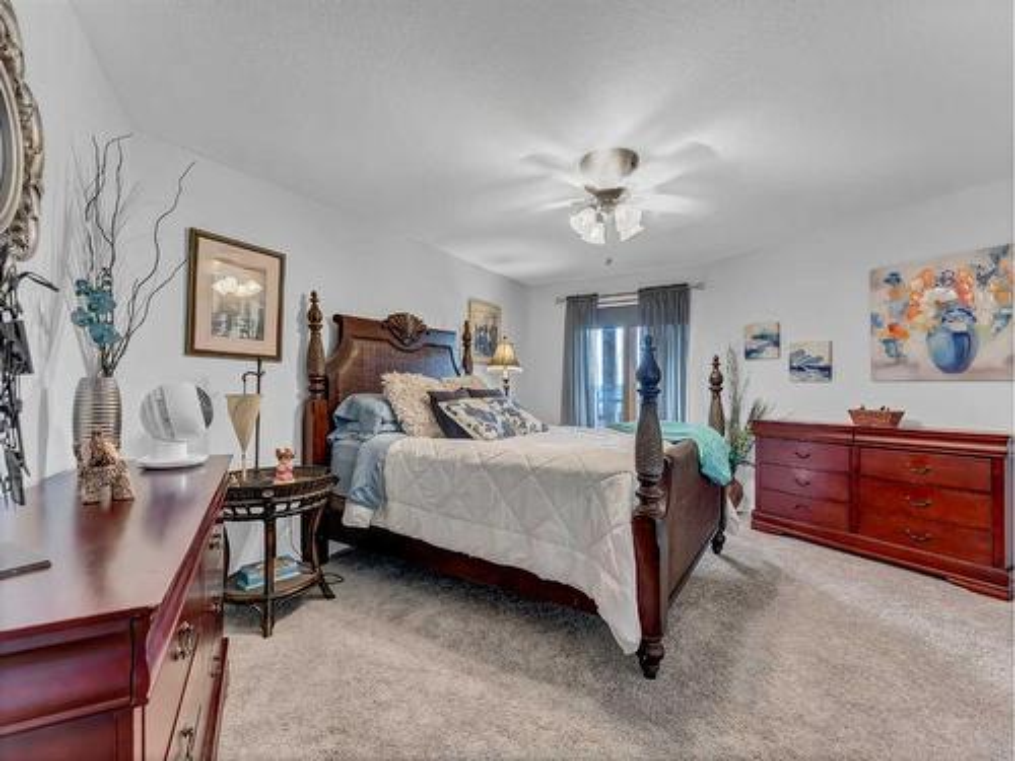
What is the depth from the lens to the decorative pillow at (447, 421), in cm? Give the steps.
Edge pixels: (449, 390), (449, 438)
Physical size across the view ≈ 28.9 cm
Apparent size = 438 - 390 = 48 px
Focal length ≈ 480 px
Distance from the camera = focal length · physical size / apparent size = 480 · 28.9 / 48 = 289.0 cm
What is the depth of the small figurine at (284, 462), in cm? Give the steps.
Edge pixels: (285, 446), (284, 482)
Physical size across the view ≈ 17.0 cm
Apparent size = √((285 - 284)² + (482 - 446)²) = 36 px
Distance from the camera = focal length · physical size / apparent size = 480 · 17.0 / 36 = 226.7 cm
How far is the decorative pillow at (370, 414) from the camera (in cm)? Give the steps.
Edge pixels: (332, 418), (394, 412)
Physical size across the view ≈ 37.8 cm
Apparent size = √((394 - 332)² + (418 - 412)²) = 62 px
Distance from the camera = focal length · physical size / apparent size = 480 · 37.8 / 62 = 292.6 cm
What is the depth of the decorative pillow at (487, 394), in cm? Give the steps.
Edge pixels: (467, 392), (504, 393)
Physical size across the view ≈ 26.1 cm
Apparent size = √((504 - 467)² + (393 - 392)²) = 37 px
Distance from the camera = focal length · physical size / apparent size = 480 · 26.1 / 37 = 338.6 cm
